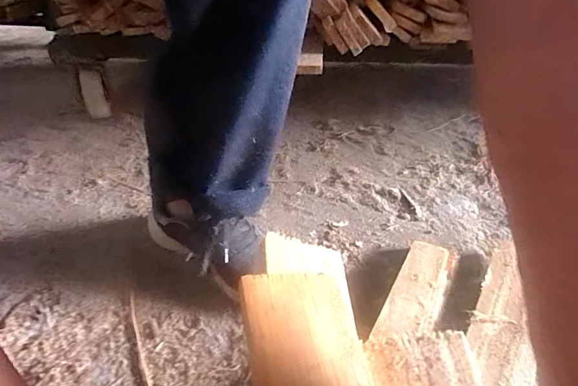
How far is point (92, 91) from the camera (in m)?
0.921
